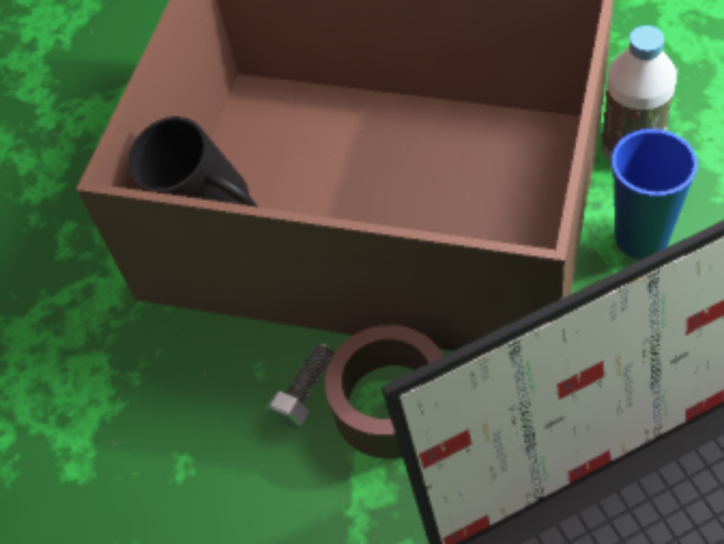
How far would I have to move to get from the bolt at x=299, y=390 to the mug at x=177, y=158 in a straight line?
Answer:
About 241mm
Distance, the cup at x=649, y=170 to the spot at pixel x=557, y=127?
Answer:
About 147mm
If I'm looking through this camera, how far away is the bolt at x=299, y=390?
Answer:
About 961mm
Please compute the straight-line distance between the spot at pixel x=540, y=444 and the spot at pixel x=514, y=379.
Answer:
About 88mm
Estimate how far from the lens the cup at x=649, y=170 is.
Answer:
About 997mm
From where the camera sits, does the spot at pixel x=540, y=444 lie nearer than the mug at x=177, y=158?
Answer:
Yes
